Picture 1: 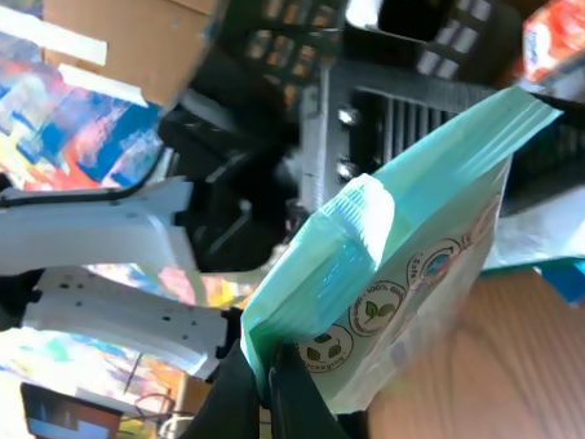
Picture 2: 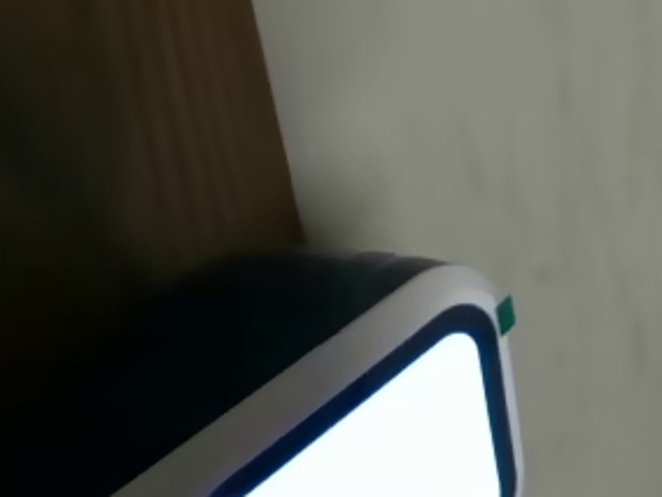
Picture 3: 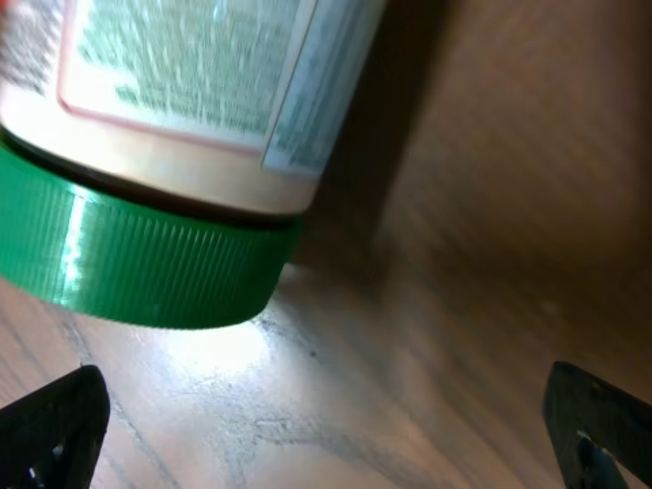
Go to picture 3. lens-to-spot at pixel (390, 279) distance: 0.13 m.
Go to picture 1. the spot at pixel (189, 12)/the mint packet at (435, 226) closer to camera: The mint packet at (435, 226).
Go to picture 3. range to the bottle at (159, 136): 0.07 m.
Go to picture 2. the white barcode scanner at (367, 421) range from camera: 0.14 m.
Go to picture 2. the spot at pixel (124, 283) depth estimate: 0.19 m.
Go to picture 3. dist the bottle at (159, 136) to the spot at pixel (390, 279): 0.08 m.
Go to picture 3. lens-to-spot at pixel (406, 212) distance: 0.12 m.
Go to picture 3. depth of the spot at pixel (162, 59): 0.06 m.
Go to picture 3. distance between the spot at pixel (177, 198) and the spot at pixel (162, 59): 0.02 m.
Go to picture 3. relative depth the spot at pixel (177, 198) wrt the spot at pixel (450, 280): -0.05 m.
